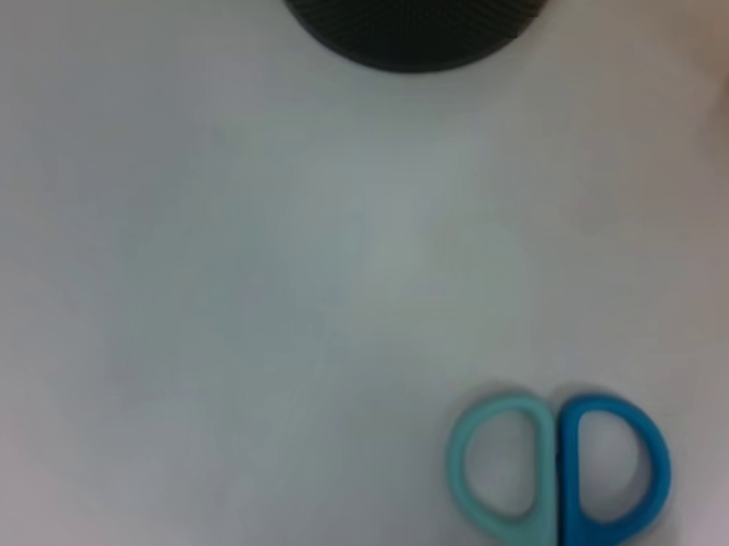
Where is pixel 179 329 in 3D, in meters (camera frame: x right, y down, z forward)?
(-0.047, 0.014, 0.201)

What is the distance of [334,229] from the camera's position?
0.666 ft

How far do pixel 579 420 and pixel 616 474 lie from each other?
0.015 m

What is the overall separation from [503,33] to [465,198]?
4.1 centimetres

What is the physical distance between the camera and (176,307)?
201mm

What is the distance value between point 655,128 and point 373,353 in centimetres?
9.2

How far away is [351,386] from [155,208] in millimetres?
68

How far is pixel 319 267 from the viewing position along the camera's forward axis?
0.202m

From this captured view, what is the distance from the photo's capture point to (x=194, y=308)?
201 millimetres

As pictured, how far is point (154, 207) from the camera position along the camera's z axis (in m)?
0.205

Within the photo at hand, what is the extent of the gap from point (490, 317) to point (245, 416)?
6.6 centimetres

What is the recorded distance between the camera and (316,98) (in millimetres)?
208

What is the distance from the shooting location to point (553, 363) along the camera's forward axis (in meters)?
0.197

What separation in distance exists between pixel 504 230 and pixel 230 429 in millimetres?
85

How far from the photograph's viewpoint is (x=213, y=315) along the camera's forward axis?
0.201m

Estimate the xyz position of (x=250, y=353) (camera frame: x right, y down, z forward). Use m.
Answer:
(-0.029, 0.020, 0.200)

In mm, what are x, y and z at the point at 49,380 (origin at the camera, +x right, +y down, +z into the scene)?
(-79, 27, 200)

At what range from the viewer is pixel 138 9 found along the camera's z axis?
212mm
